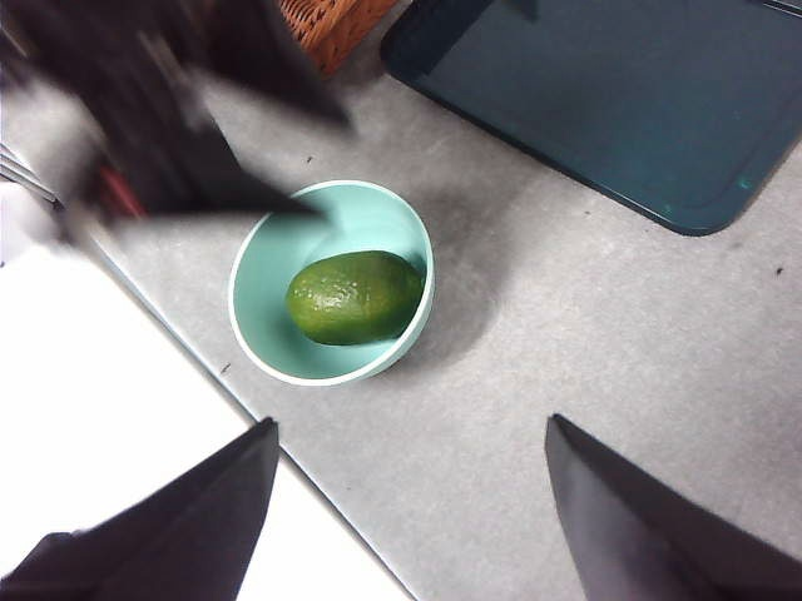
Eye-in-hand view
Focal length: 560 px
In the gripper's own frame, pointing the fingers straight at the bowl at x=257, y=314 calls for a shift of 9.0 cm left and 5.6 cm down.
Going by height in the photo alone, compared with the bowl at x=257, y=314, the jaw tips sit lower.
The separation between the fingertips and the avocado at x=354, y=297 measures 18.8 cm.
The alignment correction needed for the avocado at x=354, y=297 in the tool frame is 3.1 cm left and 3.8 cm down.
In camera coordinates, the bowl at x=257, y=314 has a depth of 32.9 cm.
